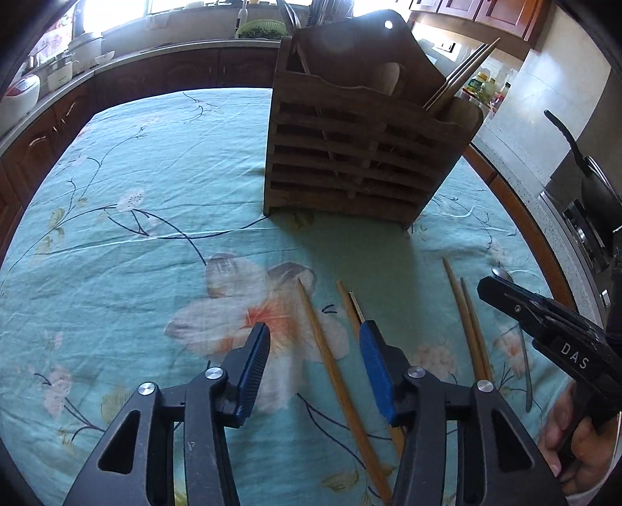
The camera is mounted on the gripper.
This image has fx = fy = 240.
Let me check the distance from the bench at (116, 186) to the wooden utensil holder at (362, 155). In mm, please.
248mm
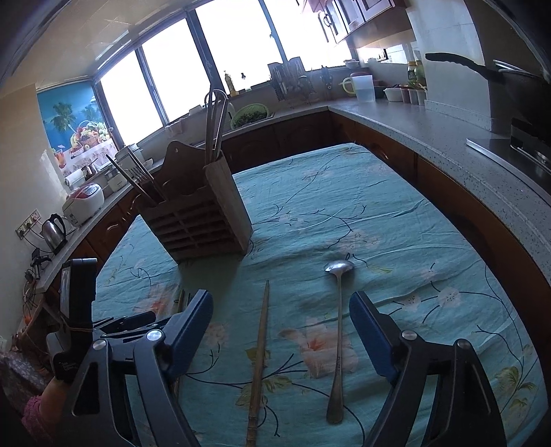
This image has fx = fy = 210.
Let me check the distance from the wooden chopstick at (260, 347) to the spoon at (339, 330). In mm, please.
80mm
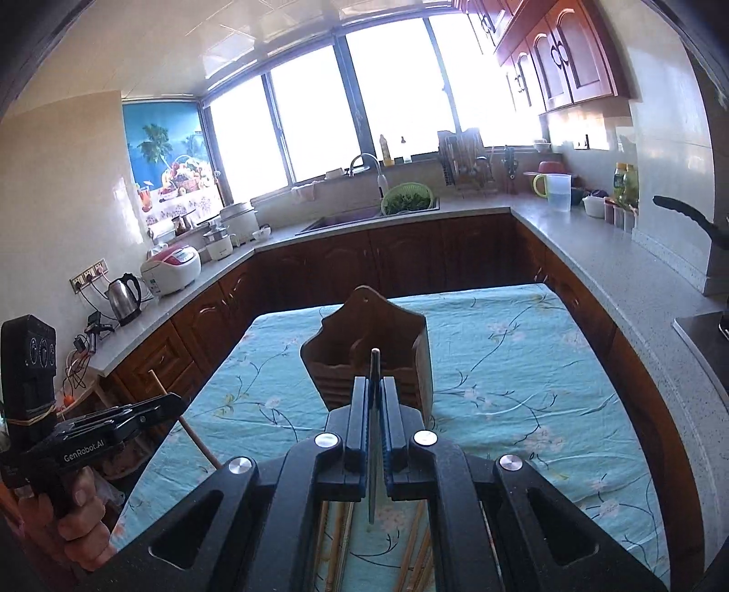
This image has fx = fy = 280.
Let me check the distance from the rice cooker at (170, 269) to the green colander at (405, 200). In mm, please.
1318mm
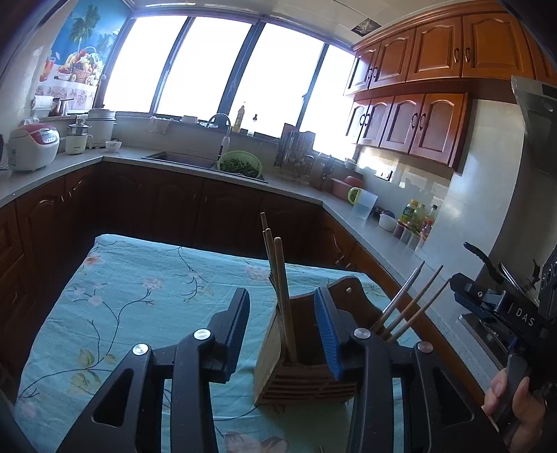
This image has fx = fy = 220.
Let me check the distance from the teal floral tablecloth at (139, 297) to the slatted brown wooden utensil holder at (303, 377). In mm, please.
307mm
